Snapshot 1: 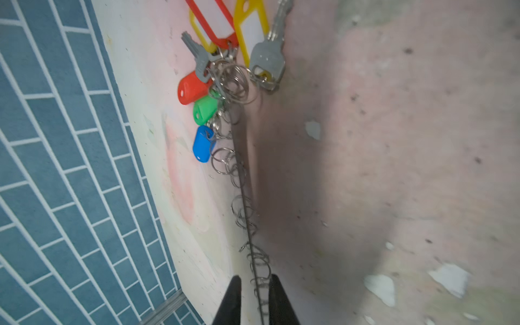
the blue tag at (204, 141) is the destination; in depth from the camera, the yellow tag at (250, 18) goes farther
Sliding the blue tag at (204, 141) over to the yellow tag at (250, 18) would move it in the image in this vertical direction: up.
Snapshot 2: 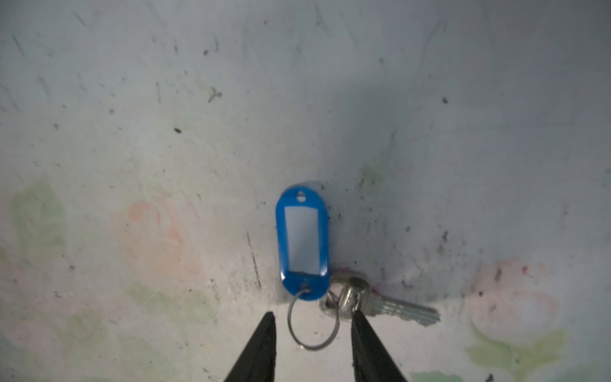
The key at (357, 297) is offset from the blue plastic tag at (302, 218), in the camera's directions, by 0.9 inches to the right, 1.3 inches down and 0.3 inches forward.
